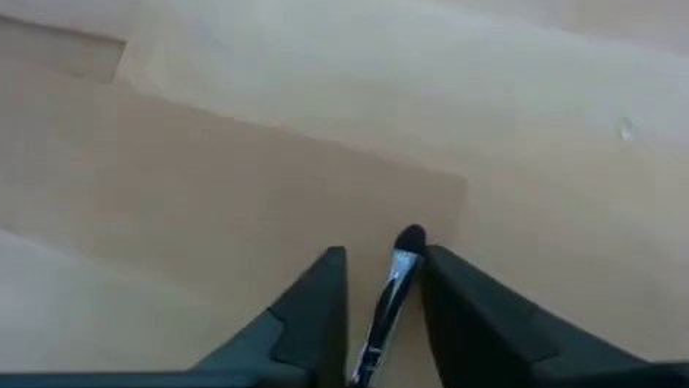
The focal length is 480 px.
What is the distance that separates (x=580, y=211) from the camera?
0.344ft

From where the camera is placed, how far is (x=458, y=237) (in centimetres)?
10.6

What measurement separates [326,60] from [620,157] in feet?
0.234

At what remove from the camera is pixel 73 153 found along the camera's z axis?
0.116 metres

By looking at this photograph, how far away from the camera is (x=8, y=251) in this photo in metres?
0.113

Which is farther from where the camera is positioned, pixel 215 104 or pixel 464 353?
pixel 215 104

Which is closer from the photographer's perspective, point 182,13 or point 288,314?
point 288,314

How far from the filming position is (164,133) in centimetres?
11.5

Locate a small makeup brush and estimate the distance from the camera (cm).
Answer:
[386,302], 10.4 cm

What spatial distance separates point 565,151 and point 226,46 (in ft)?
0.278

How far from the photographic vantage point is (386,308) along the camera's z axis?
10.4 centimetres

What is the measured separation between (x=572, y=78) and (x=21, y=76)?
136mm

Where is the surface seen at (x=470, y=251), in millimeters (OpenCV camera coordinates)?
(28, 13, 105)

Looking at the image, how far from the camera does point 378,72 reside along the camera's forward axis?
0.114 m

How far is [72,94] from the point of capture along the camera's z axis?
119 mm

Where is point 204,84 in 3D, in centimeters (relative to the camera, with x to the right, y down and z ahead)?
(-3.4, -2.7, 11.7)

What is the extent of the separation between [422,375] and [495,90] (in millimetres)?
67
